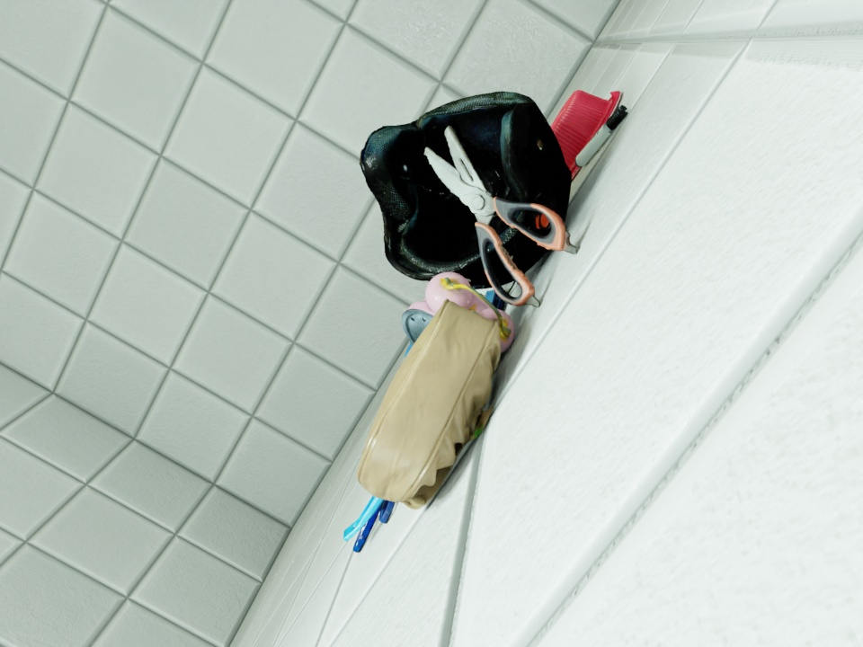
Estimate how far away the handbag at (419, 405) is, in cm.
80.8
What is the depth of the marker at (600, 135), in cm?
112.0
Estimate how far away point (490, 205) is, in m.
0.88
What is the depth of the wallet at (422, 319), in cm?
112.6
